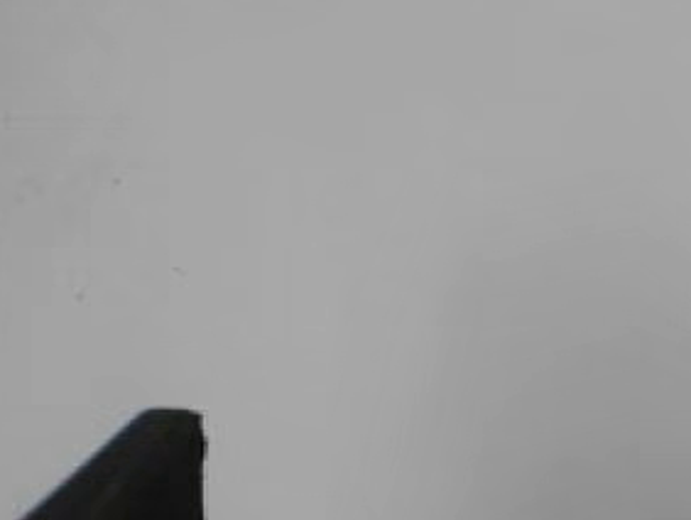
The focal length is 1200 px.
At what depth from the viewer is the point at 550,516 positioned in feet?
1.169

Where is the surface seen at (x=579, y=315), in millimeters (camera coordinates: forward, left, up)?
(394, -78, -18)

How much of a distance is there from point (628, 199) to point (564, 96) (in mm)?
54

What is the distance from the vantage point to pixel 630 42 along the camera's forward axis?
462 mm

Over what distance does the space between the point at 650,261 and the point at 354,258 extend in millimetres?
102

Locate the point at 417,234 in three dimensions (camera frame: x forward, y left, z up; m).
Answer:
(0.420, -0.025, 0.009)

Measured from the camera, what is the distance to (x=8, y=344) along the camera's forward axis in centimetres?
41.3

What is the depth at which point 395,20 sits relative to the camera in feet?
1.578

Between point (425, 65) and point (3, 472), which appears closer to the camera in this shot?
point (3, 472)

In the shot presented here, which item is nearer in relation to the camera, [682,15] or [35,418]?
[35,418]

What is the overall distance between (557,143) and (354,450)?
14.0 cm

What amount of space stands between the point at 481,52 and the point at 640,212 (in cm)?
9.7

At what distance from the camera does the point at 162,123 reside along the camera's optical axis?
46.2 centimetres

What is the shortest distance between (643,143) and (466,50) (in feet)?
0.266

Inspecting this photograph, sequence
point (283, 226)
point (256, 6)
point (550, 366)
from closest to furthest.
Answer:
point (550, 366) < point (283, 226) < point (256, 6)

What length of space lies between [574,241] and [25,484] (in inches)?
7.59

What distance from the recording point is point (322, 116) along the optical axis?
456mm

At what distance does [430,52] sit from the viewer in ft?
1.541

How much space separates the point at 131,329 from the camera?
0.411m

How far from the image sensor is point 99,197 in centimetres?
44.5

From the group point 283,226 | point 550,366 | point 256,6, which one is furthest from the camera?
point 256,6

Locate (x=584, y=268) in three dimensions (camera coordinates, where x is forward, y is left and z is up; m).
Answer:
(0.405, -0.081, -0.003)

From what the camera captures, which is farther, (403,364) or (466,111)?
(466,111)
